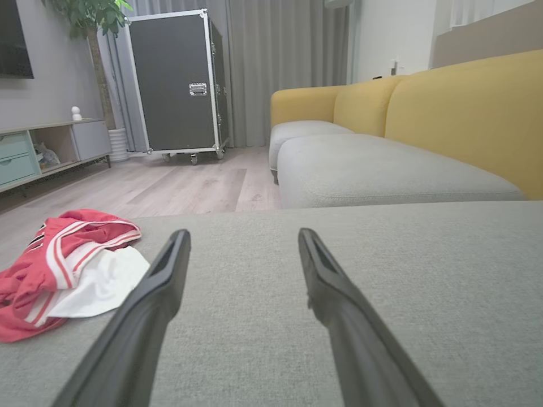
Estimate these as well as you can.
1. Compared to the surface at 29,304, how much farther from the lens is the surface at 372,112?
1623 mm
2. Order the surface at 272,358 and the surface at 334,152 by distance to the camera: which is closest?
the surface at 272,358
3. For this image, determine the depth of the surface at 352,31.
3351 mm
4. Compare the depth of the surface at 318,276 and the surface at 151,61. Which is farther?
the surface at 151,61
